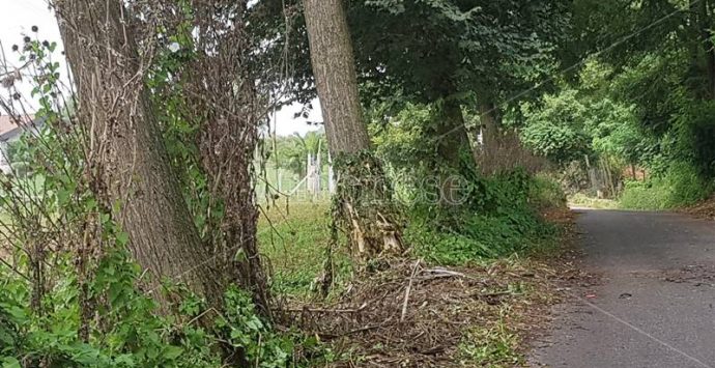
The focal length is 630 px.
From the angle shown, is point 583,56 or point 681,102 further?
point 681,102

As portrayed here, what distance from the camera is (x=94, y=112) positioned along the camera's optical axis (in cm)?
299

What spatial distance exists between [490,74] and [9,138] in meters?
7.95

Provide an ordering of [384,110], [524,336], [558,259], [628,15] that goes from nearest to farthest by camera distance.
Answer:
[524,336], [558,259], [384,110], [628,15]

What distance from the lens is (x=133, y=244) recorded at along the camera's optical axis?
10.9 ft

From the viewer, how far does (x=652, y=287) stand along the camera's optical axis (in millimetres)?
6512

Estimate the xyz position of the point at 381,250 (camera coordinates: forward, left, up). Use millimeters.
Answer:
(6414, -248, -675)

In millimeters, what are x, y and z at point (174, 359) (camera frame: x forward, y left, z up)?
(2762, 802, -768)

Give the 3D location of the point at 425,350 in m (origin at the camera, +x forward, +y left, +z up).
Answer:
(4.40, -0.47, -1.17)

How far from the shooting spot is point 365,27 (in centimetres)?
927

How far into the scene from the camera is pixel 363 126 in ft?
22.8

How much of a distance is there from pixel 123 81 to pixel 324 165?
19.3 feet

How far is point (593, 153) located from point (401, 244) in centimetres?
2905

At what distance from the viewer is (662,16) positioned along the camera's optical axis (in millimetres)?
16500

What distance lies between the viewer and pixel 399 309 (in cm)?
506

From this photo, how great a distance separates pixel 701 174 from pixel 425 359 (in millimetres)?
15955

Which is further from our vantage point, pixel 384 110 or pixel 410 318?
pixel 384 110

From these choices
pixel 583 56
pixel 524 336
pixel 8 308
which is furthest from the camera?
pixel 583 56

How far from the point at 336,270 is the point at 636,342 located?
2671 millimetres

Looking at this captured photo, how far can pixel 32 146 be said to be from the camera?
296 centimetres

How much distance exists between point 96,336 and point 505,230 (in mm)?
7609

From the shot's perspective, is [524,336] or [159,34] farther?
[524,336]

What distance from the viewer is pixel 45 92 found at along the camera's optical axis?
297cm
